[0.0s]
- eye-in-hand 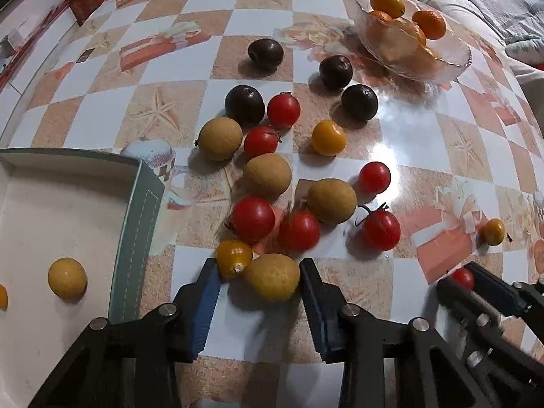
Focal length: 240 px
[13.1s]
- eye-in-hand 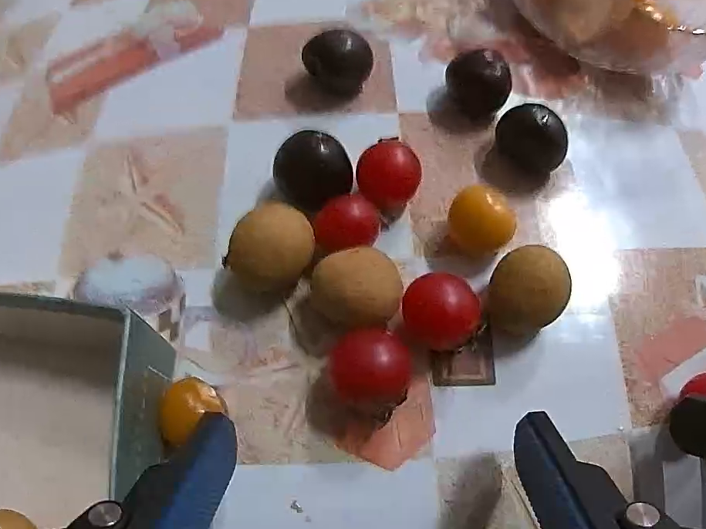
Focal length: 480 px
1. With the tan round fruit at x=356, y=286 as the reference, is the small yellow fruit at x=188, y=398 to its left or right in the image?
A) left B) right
A
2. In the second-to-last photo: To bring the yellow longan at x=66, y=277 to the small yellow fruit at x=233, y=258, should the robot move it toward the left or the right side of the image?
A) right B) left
A
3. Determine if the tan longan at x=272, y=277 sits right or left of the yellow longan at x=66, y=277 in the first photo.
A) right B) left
A
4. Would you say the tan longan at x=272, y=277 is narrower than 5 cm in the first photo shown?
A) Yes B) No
A
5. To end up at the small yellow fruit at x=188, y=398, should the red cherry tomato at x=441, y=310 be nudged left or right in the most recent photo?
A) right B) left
B
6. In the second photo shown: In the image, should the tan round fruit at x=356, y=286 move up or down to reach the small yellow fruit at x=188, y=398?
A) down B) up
A
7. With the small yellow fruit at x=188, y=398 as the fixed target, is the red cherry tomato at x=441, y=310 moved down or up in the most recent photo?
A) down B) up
A
